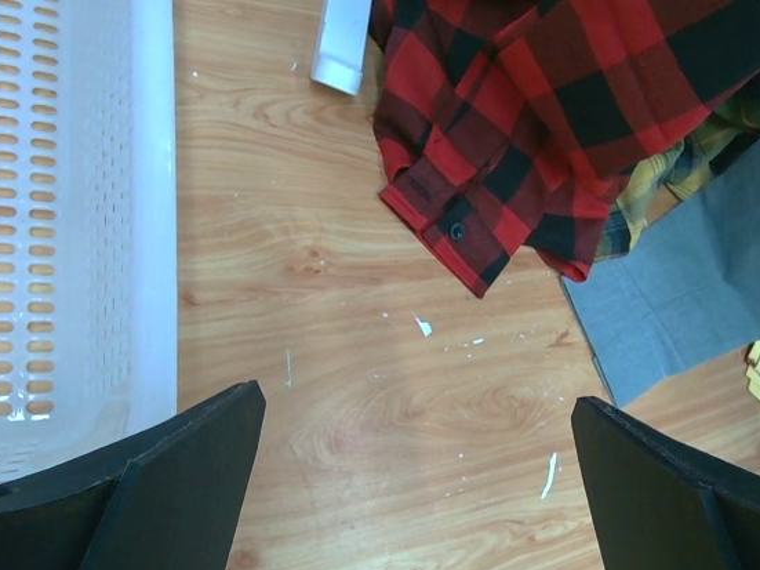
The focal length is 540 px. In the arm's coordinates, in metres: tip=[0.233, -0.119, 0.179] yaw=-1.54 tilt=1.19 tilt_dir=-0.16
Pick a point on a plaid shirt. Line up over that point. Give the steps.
Plaid shirt: at (506, 173)
Going straight down, the gripper lands at: (282, 443)
Error right in the image ≈ 0.133 m
Error up in the image ≈ 0.196 m
Image right, in the arm's axes = (cos(yaw), sin(yaw)) = (cos(-1.54), sin(-1.54)) = (0.031, -1.000)
Image up, in the arm's axes = (-sin(yaw), cos(yaw)) = (1.000, 0.031)
Move = error right × image right + error up × image up = 0.133 × (0.031, -1.000) + 0.196 × (1.000, 0.031) = (0.200, -0.127) m
Target = tip + move = (0.233, -0.119) + (0.200, -0.127) = (0.433, -0.246) m
Length of the move = √(0.200² + (-0.127)²) = 0.237 m
Lined up before moving (within 0.02 m)? 0.237 ≥ 0.02, so no
